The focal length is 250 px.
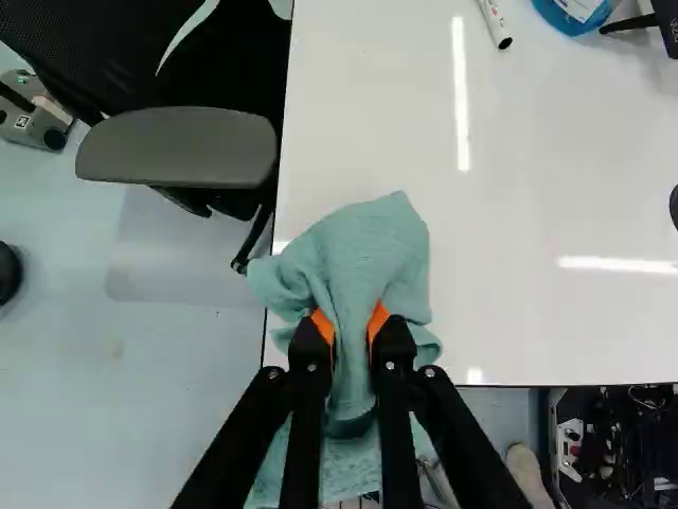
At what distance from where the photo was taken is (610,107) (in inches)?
12.17

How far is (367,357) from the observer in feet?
0.405

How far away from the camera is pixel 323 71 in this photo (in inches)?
12.17

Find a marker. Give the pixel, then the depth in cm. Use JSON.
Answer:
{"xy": [495, 21], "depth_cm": 31.7}

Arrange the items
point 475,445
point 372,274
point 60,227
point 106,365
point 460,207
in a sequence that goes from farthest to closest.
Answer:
point 60,227, point 106,365, point 460,207, point 372,274, point 475,445

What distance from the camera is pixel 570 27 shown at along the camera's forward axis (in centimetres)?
31.9

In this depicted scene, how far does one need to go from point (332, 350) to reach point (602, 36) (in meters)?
0.552

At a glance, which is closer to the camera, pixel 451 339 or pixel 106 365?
pixel 451 339

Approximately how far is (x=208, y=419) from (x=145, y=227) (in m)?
0.809

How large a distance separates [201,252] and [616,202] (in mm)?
1185

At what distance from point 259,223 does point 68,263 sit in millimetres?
872

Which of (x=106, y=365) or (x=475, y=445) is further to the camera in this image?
(x=106, y=365)

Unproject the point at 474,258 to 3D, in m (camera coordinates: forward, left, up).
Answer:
(0.268, -0.132, 0.007)

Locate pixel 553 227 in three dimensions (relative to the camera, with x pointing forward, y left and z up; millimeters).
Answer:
(277, -226, 41)

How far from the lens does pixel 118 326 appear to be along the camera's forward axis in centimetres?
97.7

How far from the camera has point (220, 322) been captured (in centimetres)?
99.1

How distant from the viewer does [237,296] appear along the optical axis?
1.010 metres

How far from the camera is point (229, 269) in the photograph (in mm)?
1029
